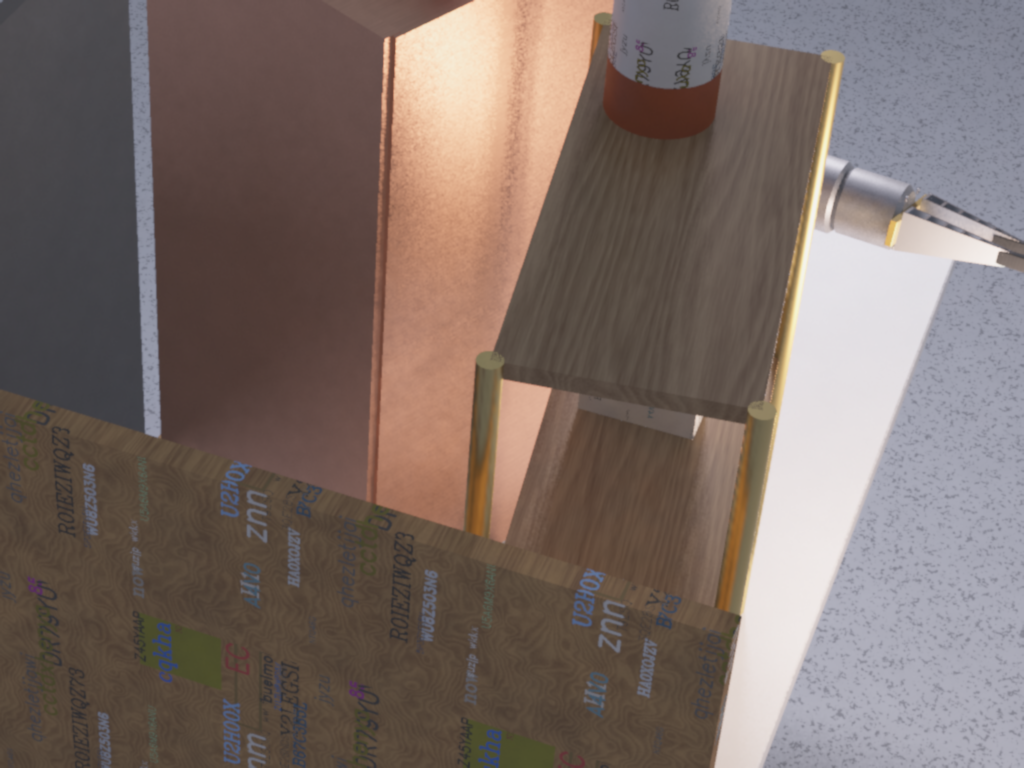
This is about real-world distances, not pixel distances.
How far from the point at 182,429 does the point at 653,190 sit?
64.7 cm

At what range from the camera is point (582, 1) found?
1.800m

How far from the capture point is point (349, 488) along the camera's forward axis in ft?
6.378

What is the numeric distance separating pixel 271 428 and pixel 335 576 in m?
0.475

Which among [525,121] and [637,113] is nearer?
[637,113]

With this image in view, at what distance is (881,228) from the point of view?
1.981 meters

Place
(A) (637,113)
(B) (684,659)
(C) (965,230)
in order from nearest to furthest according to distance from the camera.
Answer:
(B) (684,659) → (A) (637,113) → (C) (965,230)

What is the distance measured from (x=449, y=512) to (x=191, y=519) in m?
0.507

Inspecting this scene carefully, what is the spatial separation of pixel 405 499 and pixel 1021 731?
1222 mm

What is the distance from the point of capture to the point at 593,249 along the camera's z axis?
1.538 metres

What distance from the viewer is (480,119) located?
5.843 ft

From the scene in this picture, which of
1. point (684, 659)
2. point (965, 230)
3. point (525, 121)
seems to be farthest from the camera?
point (965, 230)

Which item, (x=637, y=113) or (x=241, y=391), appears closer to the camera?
(x=637, y=113)

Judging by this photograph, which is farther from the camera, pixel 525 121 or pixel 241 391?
pixel 241 391

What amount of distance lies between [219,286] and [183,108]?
0.501 ft

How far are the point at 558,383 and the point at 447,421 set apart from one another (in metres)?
0.512

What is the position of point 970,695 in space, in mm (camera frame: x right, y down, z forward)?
(547, 372, 2967)

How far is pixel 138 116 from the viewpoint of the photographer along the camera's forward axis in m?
3.764

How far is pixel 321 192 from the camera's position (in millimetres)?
1793

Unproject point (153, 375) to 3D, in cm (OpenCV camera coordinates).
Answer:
(-47.8, -1.1, 331.1)

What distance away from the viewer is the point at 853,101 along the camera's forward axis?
3.926 meters

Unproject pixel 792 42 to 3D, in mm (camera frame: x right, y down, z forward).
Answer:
(457, -556, 4046)

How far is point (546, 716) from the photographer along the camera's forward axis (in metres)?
1.539
